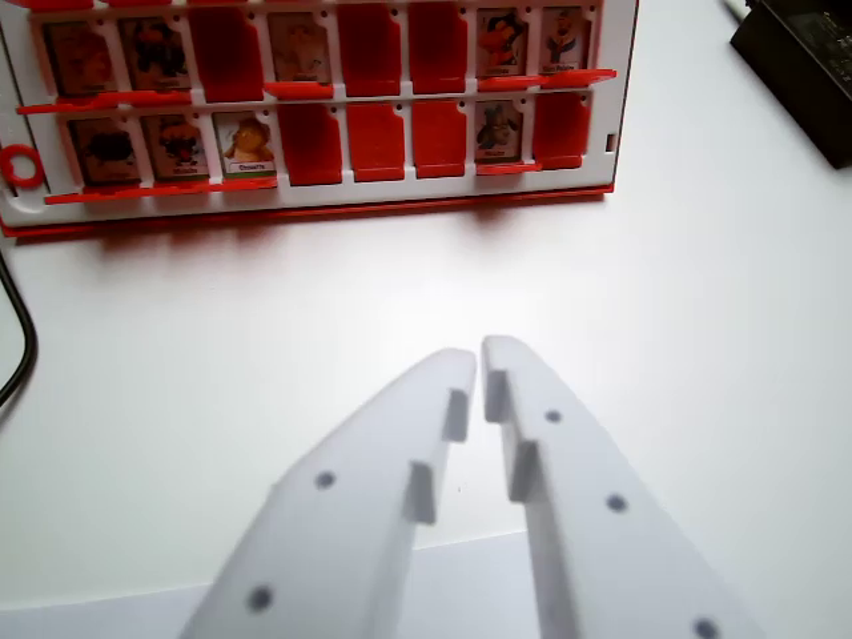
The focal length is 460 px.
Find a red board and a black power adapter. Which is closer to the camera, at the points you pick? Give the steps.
Red board: at (377, 139), depth ~ 22.7 cm
Black power adapter: at (794, 43), depth ~ 28.2 cm
Depths: 22.7 < 28.2
Answer: red board
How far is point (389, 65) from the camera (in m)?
0.215
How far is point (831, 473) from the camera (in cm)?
20.6
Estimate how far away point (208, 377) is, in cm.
20.5
